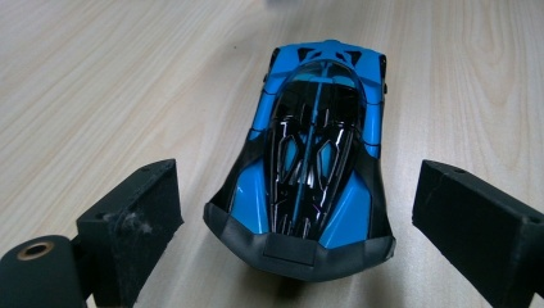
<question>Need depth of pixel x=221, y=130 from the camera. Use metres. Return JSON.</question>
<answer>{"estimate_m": 0.171}</answer>
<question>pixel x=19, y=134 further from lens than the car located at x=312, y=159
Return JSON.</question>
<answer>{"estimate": true}</answer>
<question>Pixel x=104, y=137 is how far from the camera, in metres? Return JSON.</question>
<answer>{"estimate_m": 0.177}</answer>
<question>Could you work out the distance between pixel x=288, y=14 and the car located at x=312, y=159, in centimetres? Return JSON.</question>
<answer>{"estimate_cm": 17.1}</answer>
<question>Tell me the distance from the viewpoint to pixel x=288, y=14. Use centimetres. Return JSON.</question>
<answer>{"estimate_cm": 23.6}</answer>
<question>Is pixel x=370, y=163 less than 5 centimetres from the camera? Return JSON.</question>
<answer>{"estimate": false}</answer>
